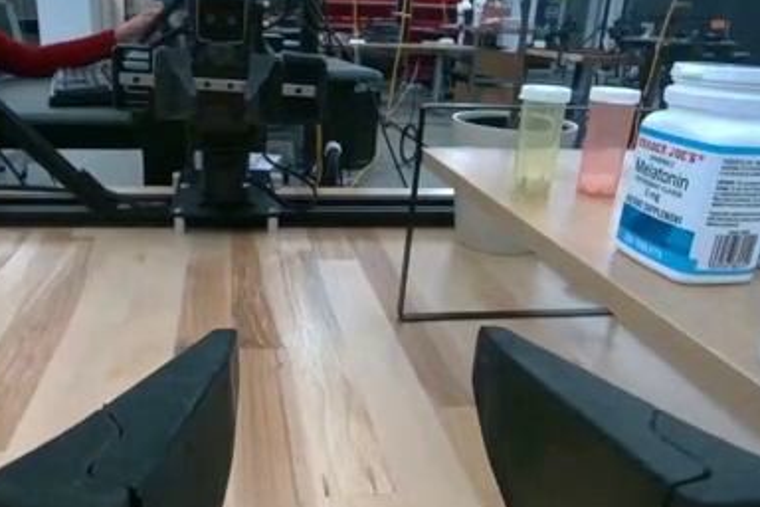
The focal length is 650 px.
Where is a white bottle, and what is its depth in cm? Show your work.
Location: (711, 153)
Endpoints: (675, 280), (733, 66)
Apparent span = √((733 − 675)² + (280 − 66)²) = 222 px
Actual span ≈ 8.3 cm
Depth = focal length × actual span ÷ apparent span = 650 × 8.3 ÷ 222 = 24.3 cm
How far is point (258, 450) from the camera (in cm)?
38.0
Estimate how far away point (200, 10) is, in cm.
55.4
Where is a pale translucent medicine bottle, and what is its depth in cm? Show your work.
Location: (543, 98)
Endpoints: (537, 191), (546, 86)
Apparent span = √((546 − 537)² + (191 − 86)²) = 105 px
Actual span ≈ 5.9 cm
Depth = focal length × actual span ÷ apparent span = 650 × 5.9 ÷ 105 = 36.5 cm
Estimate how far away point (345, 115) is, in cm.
122.2
